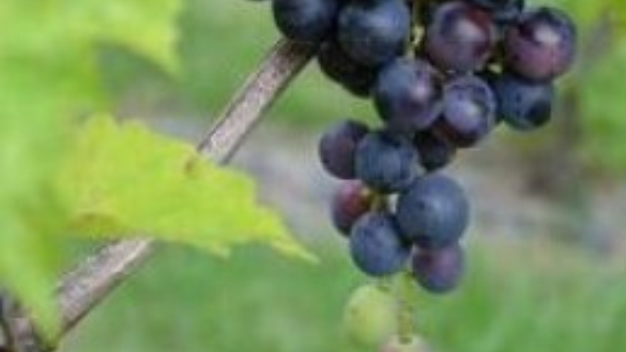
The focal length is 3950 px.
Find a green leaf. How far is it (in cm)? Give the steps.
Position in the image: (163, 192)
Edge pixels: (66, 159), (311, 256)
Size in the image = √((311 - 66)² + (256 - 159)²) = 264 px
True size ≈ 4.9 cm
Depth = focal length × true size / size in the image = 3950 × 4.9 / 264 = 73.3 cm
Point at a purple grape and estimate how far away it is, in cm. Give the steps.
Position in the image: (459, 37)
Edge pixels: (433, 61), (486, 13)
Size in the image = √((486 - 433)² + (61 - 13)²) = 72 px
True size ≈ 1.5 cm
Depth = focal length × true size / size in the image = 3950 × 1.5 / 72 = 82.3 cm
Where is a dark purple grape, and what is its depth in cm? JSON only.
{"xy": [304, 6], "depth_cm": 81.0}
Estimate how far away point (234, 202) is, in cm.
71.9
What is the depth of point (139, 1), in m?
0.634
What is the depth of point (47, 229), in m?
0.618
